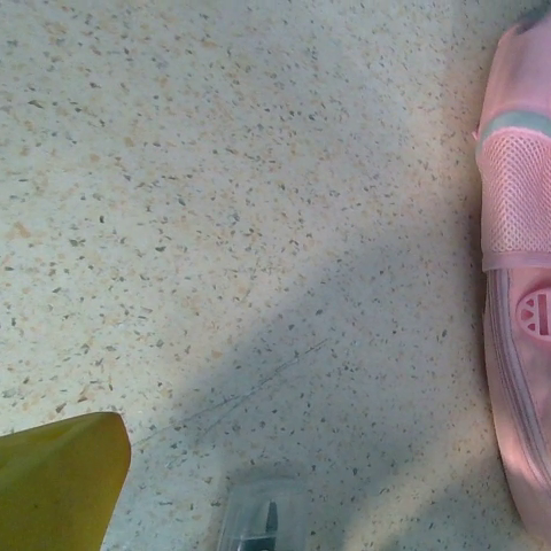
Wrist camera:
<question>Scanning this image right to left, as in Arabic, would you reach the pink buckle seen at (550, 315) before or after the centre?
[A] after
[B] before</question>
<answer>[B] before</answer>
<question>Would a small rightward step of the gripper, as seen by the wrist camera, shrink its side-to-side gap to the pink buckle?
[A] yes
[B] no</question>
<answer>[A] yes</answer>
